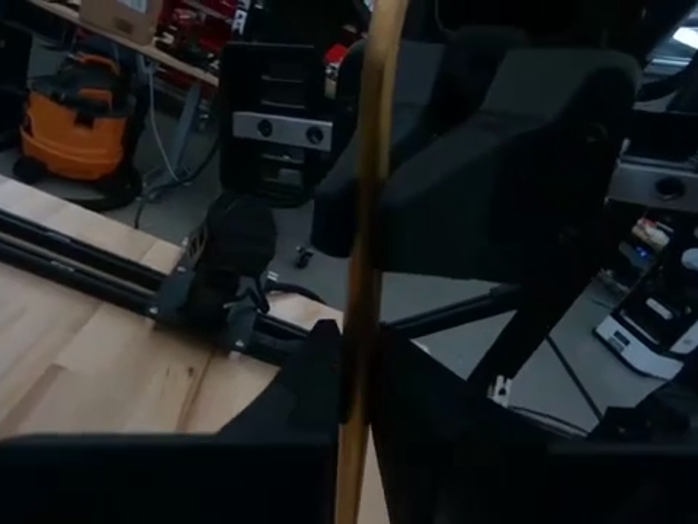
nearer to lens (point 61,240 / point 409,245) - Point 409,245.
range point 310,310 to point 630,310 - 144 inches.
farther object (point 93,67 | point 630,310) - Point 630,310.
